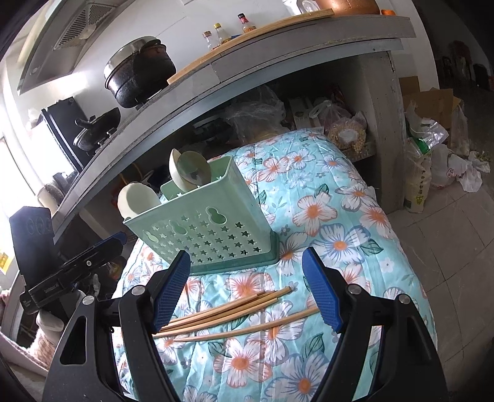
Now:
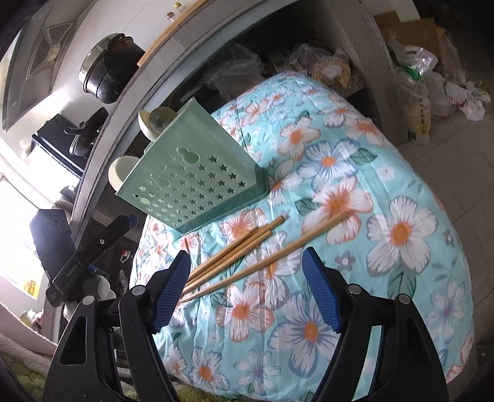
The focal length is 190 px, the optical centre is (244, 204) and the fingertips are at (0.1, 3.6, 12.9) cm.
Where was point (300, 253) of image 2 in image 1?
[302, 323]
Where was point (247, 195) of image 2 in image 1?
[257, 258]
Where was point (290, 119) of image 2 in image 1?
[309, 190]
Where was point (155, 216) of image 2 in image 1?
[158, 252]
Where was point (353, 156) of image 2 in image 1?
[362, 246]
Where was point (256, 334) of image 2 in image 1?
[253, 383]
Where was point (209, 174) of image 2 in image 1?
[230, 235]
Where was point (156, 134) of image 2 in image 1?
[185, 181]
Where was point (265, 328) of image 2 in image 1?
[263, 380]
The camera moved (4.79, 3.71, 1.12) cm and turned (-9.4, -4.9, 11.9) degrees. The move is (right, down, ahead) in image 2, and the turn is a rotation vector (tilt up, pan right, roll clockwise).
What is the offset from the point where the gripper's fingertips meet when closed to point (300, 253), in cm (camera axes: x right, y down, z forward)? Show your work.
Match in image 1: (302, 323)
Lens distortion: too large to triangulate
Depth by eye ≈ 17.0 cm
Right of the camera ≈ 5.2 cm
Down from the camera ≈ 4.6 cm
Offset = (right, down, depth) - fingertips = (5.2, 4.6, 17.0) - (0.1, 3.6, 12.9) = (5.1, 1.0, 4.1) cm
Would closing now pinch that exact spot? no
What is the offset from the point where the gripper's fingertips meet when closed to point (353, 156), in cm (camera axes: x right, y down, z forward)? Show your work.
Match in image 1: (362, 246)
Lens distortion: too large to triangulate
Depth by eye ≈ 17.1 cm
Right of the camera ≈ 11.3 cm
Down from the camera ≈ -5.0 cm
Offset = (right, down, depth) - fingertips = (11.3, -5.0, 17.1) - (0.1, 3.6, 12.9) = (11.2, -8.6, 4.2) cm
Would closing now pinch that exact spot? no
